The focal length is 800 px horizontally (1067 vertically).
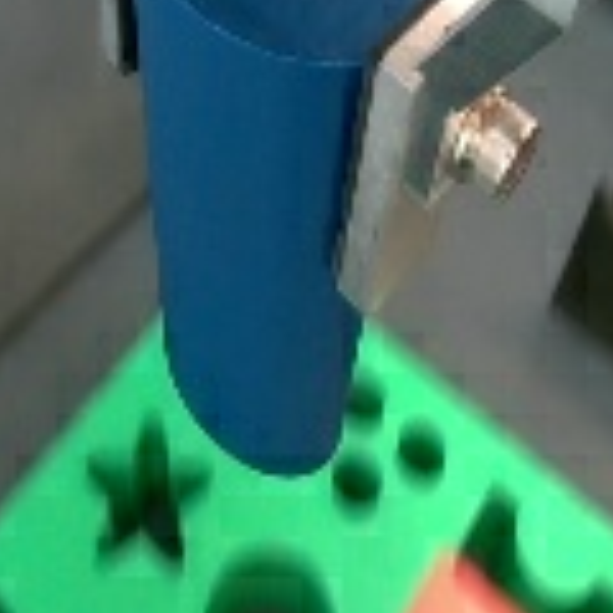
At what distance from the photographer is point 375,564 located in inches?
13.29

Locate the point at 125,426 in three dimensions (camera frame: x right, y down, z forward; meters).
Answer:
(-0.082, 0.041, 0.355)

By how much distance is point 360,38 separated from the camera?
0.123 meters

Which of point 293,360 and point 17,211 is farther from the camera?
point 17,211

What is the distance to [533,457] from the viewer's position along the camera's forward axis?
1.401 feet

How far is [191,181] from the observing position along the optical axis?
0.139 meters

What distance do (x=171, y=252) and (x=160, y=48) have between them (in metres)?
0.037

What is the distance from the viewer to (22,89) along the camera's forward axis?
42.6 centimetres

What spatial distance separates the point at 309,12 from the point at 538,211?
0.408 metres

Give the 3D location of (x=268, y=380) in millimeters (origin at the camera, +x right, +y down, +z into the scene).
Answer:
(-8, 11, 166)

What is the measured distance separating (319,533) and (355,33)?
0.791 feet

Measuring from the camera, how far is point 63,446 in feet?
1.139

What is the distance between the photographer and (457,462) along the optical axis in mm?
364

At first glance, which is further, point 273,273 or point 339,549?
point 339,549

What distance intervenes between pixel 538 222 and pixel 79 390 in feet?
0.929

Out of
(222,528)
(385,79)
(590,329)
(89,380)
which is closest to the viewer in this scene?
(385,79)

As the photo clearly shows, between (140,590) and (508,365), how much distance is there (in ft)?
0.749

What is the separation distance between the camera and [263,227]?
0.454 ft

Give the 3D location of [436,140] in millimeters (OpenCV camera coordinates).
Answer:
(18, -17, 114)

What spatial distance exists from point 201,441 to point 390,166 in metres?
0.251

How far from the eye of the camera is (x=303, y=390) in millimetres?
170

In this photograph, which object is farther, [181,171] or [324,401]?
[324,401]

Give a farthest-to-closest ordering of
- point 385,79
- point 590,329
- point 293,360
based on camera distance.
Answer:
point 590,329
point 293,360
point 385,79
